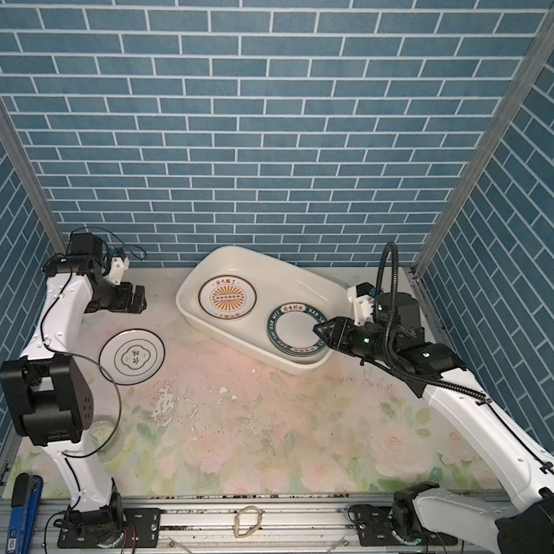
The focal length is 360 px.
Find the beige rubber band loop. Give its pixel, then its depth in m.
(237, 515), 0.783 m
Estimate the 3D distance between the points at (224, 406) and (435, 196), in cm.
85.0
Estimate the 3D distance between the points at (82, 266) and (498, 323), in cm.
96.8
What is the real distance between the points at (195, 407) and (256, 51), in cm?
82.9
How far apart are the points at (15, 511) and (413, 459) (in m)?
0.873
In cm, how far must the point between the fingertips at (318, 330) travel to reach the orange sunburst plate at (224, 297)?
40.9
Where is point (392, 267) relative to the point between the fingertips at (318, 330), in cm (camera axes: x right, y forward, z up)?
6.4, -22.3, 11.5
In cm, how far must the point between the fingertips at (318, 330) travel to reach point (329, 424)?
26.6
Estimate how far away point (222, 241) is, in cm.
118.1
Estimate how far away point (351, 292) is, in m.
0.744
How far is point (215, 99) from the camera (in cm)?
85.1
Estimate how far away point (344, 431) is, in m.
0.893
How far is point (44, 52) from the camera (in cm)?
77.7
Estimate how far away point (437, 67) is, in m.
0.806
